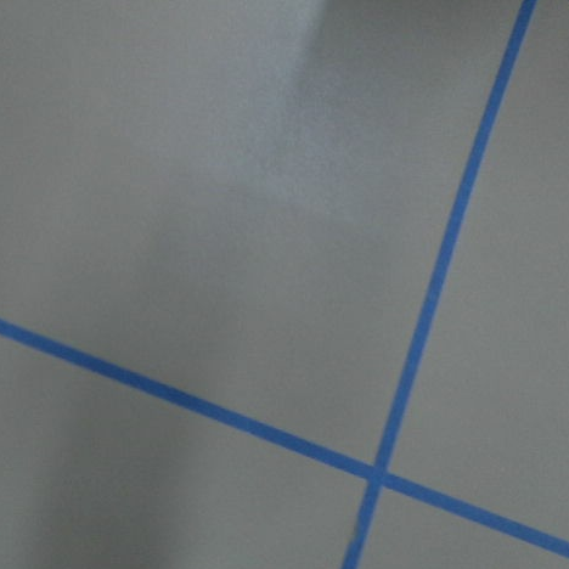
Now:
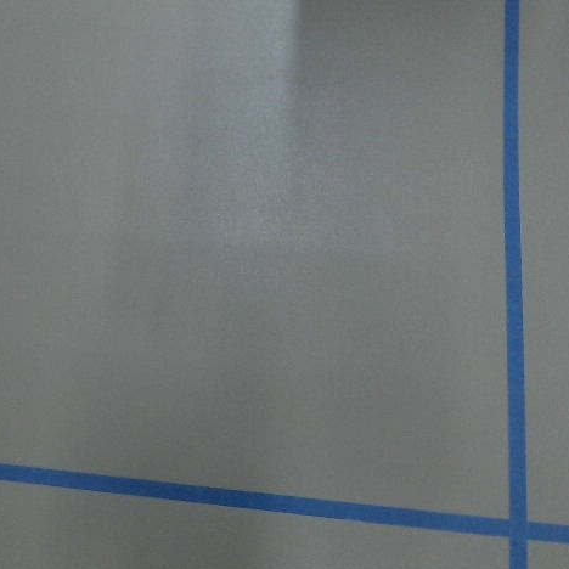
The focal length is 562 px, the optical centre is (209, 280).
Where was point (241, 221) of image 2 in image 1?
[225, 157]
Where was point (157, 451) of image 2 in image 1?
[95, 329]
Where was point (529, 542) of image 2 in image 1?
[383, 489]
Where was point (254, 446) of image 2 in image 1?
[179, 348]
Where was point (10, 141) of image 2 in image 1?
[41, 25]
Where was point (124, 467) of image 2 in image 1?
[64, 335]
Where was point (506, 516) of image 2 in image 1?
[371, 462]
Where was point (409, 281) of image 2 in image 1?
[352, 249]
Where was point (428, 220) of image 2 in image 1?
[385, 203]
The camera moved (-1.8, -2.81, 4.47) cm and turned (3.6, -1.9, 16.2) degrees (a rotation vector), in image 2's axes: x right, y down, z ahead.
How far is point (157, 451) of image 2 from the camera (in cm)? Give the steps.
Same point in image 1: (95, 329)
Lens distortion: small
Without the rotation = (95, 329) rotated by (-3.6, 1.9, -16.2) degrees = (136, 391)
Disparity in y = 391 - 451 = -60 px
Pixels from centre = 391 - 280 = 111 px
Depth = (focal length · move down - pixels from centre · move ahead) / disparity = (562 · (-2.81) - 111 · 4.47) / (-60) = (-1579.22 - 496.17) / (-60) = -2075.39 / (-60) = 34.6 cm
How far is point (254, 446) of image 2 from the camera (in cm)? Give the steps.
Same point in image 1: (179, 348)
Lens distortion: small
Without the rotation = (179, 348) rotated by (-3.6, 1.9, -16.2) degrees = (223, 387)
Disparity in y = 387 - 446 = -59 px
Pixels from centre = 387 - 280 = 107 px
Depth = (focal length · move down - pixels from centre · move ahead) / disparity = (562 · (-2.81) - 107 · 4.47) / (-59) = (-1579.22 - 478.29) / (-59) = -2057.51 / (-59) = 34.9 cm
